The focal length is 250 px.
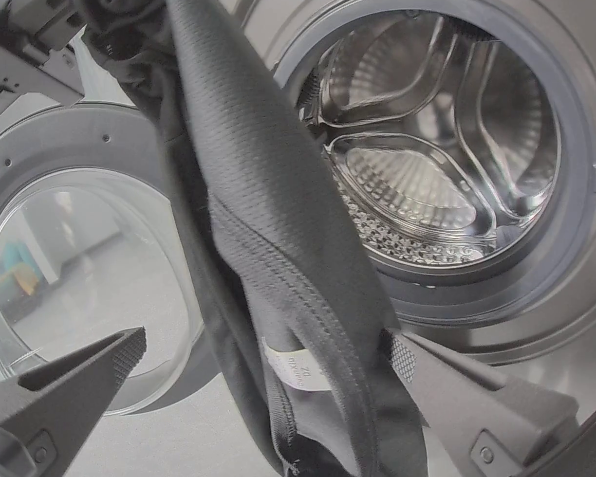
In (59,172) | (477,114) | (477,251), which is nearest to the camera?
(59,172)

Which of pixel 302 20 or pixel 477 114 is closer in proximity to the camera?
pixel 302 20

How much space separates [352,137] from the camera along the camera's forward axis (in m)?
0.523

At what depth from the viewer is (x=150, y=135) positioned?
24.6cm

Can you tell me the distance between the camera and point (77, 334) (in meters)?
0.256

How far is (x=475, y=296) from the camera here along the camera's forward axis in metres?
0.234

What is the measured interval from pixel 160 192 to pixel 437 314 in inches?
13.41

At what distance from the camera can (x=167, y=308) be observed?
1.013ft

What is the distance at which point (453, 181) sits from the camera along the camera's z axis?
44.4 cm

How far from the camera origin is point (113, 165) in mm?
234

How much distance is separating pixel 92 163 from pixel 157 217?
0.101m

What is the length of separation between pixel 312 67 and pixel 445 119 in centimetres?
28.6

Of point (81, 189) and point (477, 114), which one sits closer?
point (81, 189)

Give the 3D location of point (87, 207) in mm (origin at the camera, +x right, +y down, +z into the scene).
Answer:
(-243, -30, 232)

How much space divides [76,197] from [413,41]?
56.4 cm

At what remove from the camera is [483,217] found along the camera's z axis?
44.6 centimetres

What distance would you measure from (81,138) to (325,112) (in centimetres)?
47.4

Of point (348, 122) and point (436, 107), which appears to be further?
point (348, 122)

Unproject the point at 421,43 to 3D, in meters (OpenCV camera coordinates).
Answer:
(0.225, -0.319, 0.337)

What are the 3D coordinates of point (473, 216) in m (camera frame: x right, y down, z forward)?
(0.350, -0.033, 0.458)

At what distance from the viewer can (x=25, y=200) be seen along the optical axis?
187 millimetres

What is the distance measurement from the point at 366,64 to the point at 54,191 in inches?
21.72

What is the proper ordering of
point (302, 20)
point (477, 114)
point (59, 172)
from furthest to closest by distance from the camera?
1. point (477, 114)
2. point (59, 172)
3. point (302, 20)
